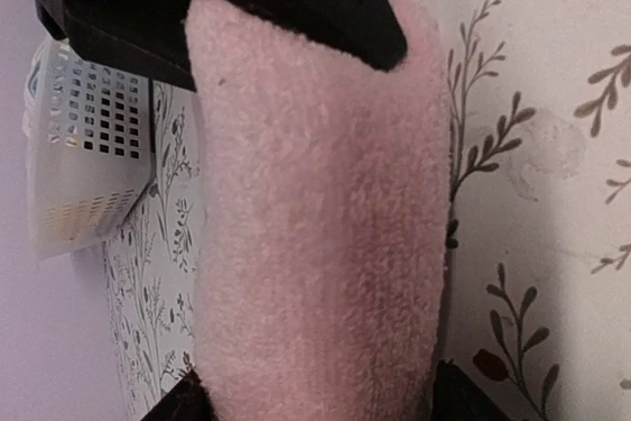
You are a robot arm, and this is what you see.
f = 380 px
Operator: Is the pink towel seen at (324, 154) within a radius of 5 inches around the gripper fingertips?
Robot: yes
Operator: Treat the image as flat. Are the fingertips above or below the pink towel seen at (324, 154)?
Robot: below
